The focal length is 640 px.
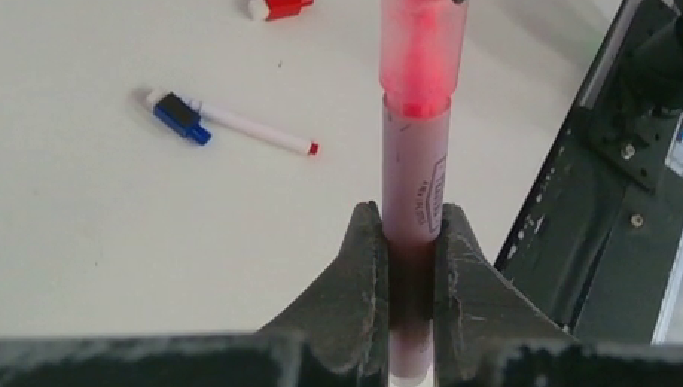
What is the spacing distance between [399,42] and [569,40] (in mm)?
464

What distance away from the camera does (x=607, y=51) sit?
0.51m

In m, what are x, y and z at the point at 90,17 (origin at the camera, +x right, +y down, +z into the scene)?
(-0.143, -0.102, 0.379)

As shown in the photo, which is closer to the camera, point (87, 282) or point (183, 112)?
point (87, 282)

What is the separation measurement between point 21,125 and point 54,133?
15 mm

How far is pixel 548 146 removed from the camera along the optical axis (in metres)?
0.46

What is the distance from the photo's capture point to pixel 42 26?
1.207 feet

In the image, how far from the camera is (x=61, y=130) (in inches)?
13.89

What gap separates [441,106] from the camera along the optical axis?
9.6 cm

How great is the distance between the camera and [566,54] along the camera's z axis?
497 mm

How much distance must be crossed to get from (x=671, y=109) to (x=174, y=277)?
0.40 meters

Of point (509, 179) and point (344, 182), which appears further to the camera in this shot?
point (509, 179)

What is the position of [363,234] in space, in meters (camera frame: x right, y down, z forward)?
(0.004, 0.007, 0.120)

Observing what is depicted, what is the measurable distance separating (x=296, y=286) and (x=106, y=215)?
10.5 centimetres

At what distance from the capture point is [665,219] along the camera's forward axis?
46.5 cm

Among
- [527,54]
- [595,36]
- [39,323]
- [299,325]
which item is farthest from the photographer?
[595,36]

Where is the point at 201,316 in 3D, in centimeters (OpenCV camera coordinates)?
(-7.0, 6.2, 34.4)

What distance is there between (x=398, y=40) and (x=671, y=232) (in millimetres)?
448

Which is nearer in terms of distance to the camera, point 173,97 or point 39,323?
point 39,323

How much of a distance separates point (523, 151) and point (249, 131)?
0.20 metres

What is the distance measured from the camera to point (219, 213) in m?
0.36

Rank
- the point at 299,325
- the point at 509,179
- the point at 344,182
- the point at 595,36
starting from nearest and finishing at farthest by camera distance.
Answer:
the point at 299,325 → the point at 344,182 → the point at 509,179 → the point at 595,36

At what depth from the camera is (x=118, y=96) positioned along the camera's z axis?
36.8cm
